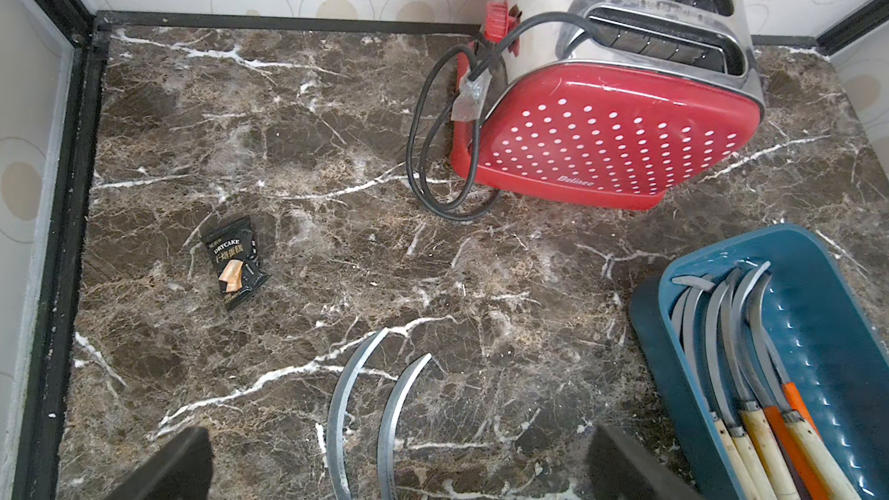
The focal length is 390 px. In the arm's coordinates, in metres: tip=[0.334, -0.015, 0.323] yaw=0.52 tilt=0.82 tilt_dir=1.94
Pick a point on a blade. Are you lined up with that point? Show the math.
Blade: pixel (384, 451)
Where the gripper would land if it went straight down: (354, 392)
Offset right in the image ~ 0.032 m
Offset up in the image ~ -0.052 m
Image right, in the arm's axes = (cos(yaw), sin(yaw)) = (cos(0.52), sin(0.52)) = (0.868, 0.497)
Image up, in the arm's axes = (-sin(yaw), cos(yaw)) = (-0.497, 0.868)
Move = offset right * image right + offset up * image up = 0.032 * (0.868, 0.497) + (-0.052) * (-0.497, 0.868) = (0.054, -0.029) m
Target = tip + move = (0.334, -0.015) + (0.054, -0.029) = (0.388, -0.044) m
Length of the move = sqrt(0.054**2 + (-0.029)**2) = 0.061 m
Lined up (within 0.02 m)? 0.061 >= 0.02, so no
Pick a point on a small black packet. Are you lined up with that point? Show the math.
Small black packet: pixel (232, 241)
Where the gripper would land if it went straight down: (354, 392)
Offset right in the image ~ -0.131 m
Offset up in the image ~ 0.137 m
Image right, in the arm's axes = (cos(yaw), sin(yaw)) = (cos(0.52), sin(0.52)) = (0.868, 0.497)
Image up, in the arm's axes = (-sin(yaw), cos(yaw)) = (-0.497, 0.868)
Move = offset right * image right + offset up * image up = -0.131 * (0.868, 0.497) + 0.137 * (-0.497, 0.868) = (-0.182, 0.054) m
Target = tip + move = (0.334, -0.015) + (-0.182, 0.054) = (0.152, 0.039) m
Length of the move = sqrt((-0.182)**2 + 0.054**2) = 0.190 m
Lined up (within 0.02 m)? 0.190 >= 0.02, so no
